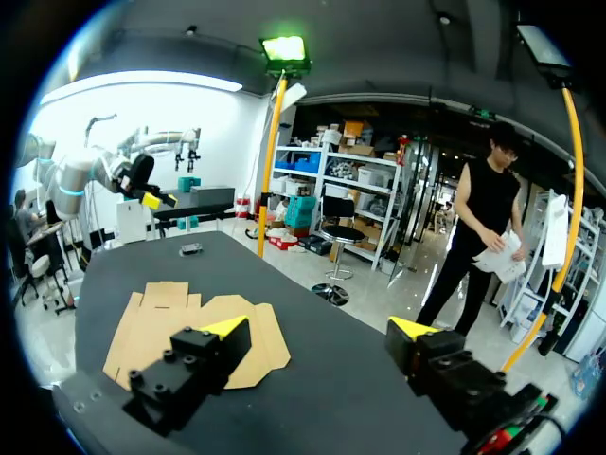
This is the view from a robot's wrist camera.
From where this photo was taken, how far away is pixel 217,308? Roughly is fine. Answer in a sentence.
Pixel 217,308 sits 42 centimetres from the camera.

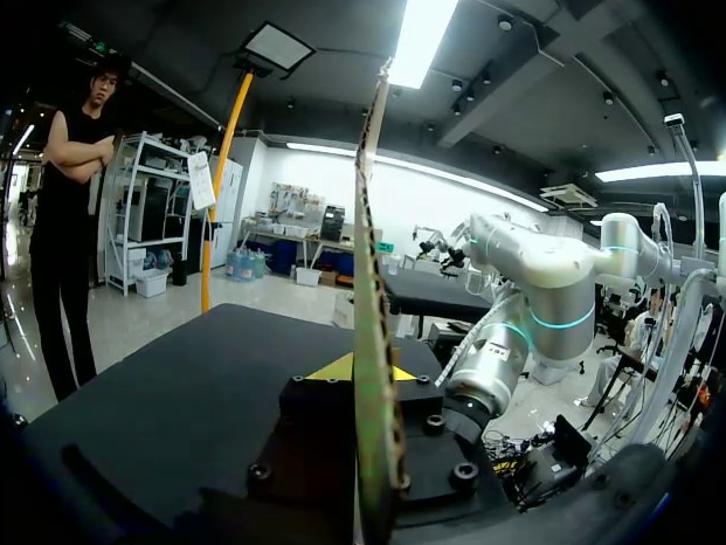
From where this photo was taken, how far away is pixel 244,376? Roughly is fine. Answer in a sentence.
Pixel 244,376 sits 41 centimetres from the camera.

